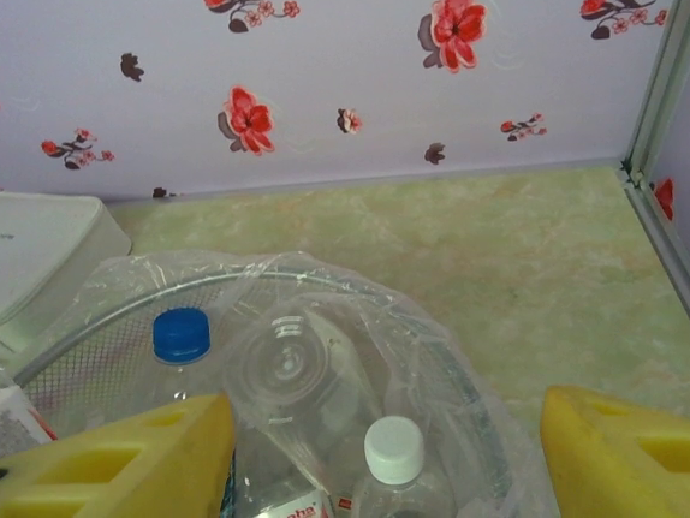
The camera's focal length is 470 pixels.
(1) I need to center on the blue cap at (179, 331). Shift left or right?
Solution: Left, that's it.
(2) From the tips of the fingers, how far is it to the white cap at (393, 445)?
Solution: Something like 17.3 cm.
(3) What's the left-right, up-down, front-back correction to get the jaws on the white-capped bottle at (404, 482)?
Solution: Estimate: 1.3 cm right, 15.2 cm down and 9.8 cm forward.
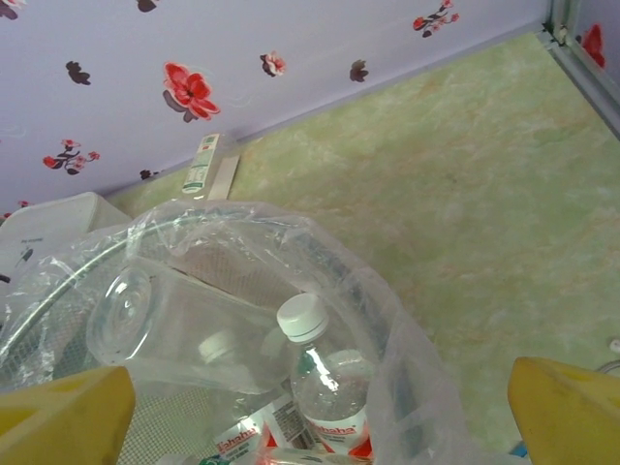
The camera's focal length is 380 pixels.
(4) I need to center on the white-capped bottle at (330, 372). Shift left or right?
Solution: Right, that's it.
